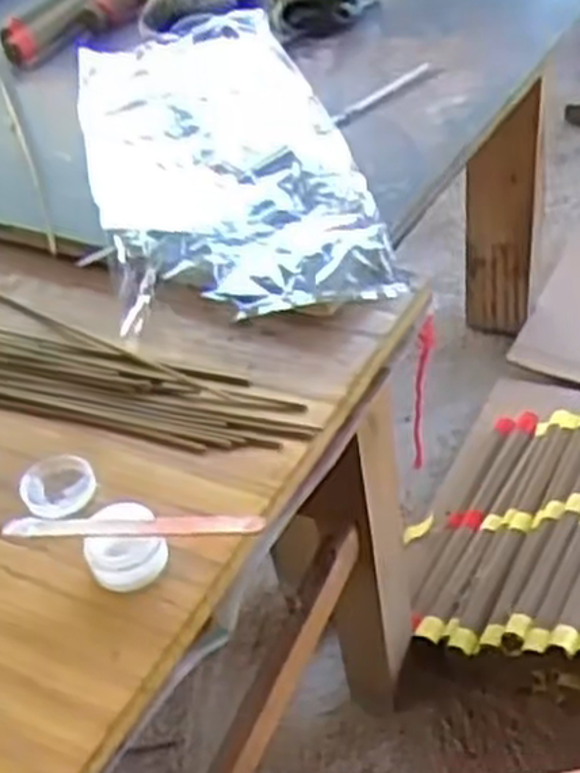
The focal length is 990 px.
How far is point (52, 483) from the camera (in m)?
0.52
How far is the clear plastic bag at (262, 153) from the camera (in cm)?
71.2
